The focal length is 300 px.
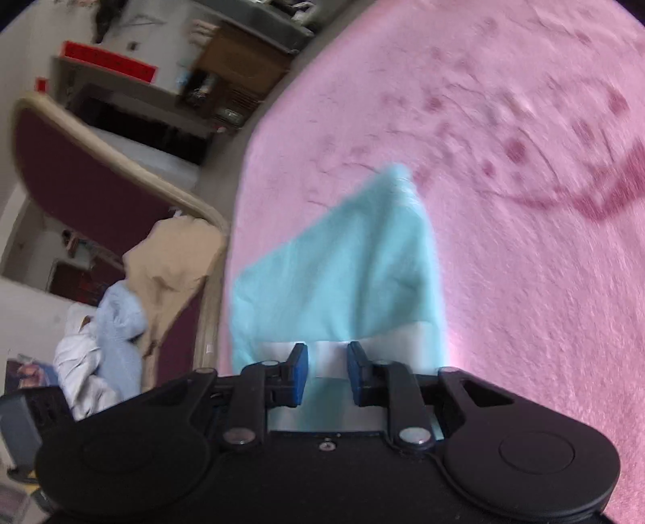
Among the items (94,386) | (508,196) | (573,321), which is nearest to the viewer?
(573,321)

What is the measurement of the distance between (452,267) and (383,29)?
352 millimetres

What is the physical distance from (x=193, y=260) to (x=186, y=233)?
57 mm

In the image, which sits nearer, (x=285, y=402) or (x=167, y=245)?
(x=285, y=402)

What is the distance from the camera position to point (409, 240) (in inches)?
6.38

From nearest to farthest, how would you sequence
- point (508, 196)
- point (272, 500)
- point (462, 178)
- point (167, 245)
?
point (272, 500) < point (508, 196) < point (462, 178) < point (167, 245)

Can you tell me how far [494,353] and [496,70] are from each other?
0.18 m

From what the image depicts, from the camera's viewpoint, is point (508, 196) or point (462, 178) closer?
point (508, 196)

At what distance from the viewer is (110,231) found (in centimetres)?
45.5

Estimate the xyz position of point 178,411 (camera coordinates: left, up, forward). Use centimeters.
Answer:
(3.6, -3.1, 6.1)

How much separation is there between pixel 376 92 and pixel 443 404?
0.29 metres

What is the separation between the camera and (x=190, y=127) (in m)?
2.17

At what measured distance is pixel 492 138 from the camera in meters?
0.14

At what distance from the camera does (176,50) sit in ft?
5.06

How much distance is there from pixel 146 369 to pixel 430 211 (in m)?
0.40

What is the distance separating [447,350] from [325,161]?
0.751 feet

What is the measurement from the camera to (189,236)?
0.45 meters

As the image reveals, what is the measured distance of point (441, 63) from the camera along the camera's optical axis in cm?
18.9

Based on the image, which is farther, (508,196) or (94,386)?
(94,386)

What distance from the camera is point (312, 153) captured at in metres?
0.32

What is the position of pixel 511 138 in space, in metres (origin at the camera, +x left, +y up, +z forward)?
(-0.100, 0.078, 0.130)

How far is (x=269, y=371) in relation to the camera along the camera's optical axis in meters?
0.10

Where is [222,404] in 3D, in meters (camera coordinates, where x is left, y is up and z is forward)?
(0.031, -0.036, 0.079)
